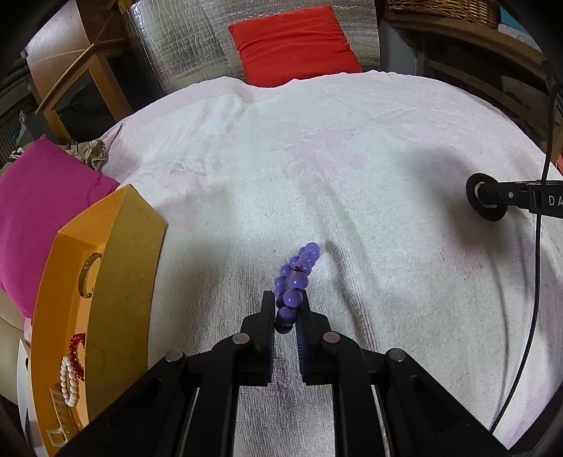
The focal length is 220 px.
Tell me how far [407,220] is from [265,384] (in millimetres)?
152

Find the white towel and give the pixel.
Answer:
(317,158)

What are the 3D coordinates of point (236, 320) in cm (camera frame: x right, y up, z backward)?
(-3.1, -5.5, -14.1)

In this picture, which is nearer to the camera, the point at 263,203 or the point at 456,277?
the point at 456,277

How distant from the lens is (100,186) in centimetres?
33.5

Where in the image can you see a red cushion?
(296, 42)

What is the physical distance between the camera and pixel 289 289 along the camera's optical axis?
4.39 inches

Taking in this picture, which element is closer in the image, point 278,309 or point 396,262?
point 278,309

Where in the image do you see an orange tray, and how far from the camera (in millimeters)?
(116, 281), 126 millimeters

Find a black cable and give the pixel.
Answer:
(537, 281)

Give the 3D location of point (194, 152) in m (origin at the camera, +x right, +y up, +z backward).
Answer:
(-0.140, 0.143, -0.307)

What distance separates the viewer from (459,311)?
10.1 centimetres

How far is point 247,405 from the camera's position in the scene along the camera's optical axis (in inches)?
4.08

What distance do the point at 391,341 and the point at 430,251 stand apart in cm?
7.3

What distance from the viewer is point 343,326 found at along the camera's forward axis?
122mm

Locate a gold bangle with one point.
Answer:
(86, 278)

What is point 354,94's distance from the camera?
1.060 feet

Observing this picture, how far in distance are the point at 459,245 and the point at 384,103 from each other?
0.28 meters

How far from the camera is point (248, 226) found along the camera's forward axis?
18.7 cm

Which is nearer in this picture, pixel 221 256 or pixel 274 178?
pixel 221 256

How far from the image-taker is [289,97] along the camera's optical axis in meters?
0.37

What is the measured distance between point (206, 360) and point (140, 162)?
529 millimetres

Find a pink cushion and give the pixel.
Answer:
(39, 197)
